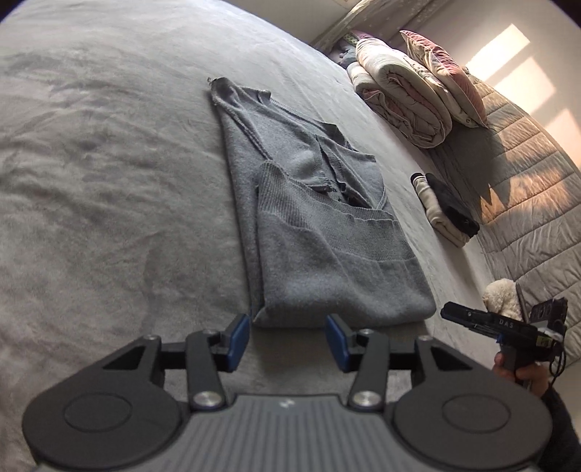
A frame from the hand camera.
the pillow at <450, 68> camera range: 0.816 meters
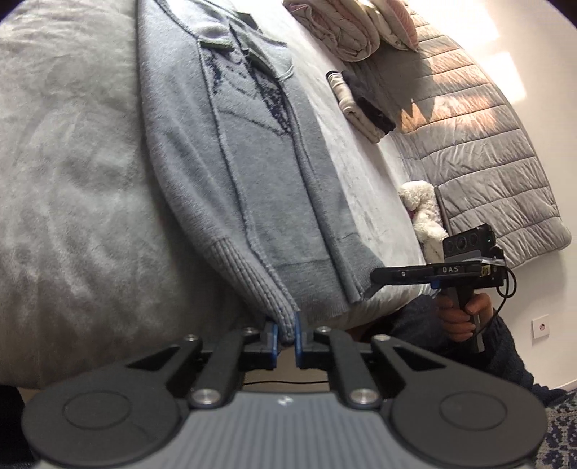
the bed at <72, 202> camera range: 0.113 meters
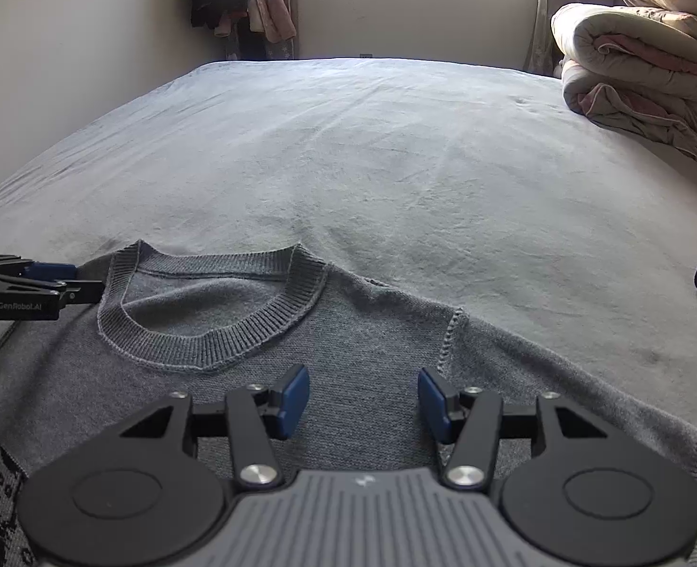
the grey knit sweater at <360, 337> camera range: 0.190 meters
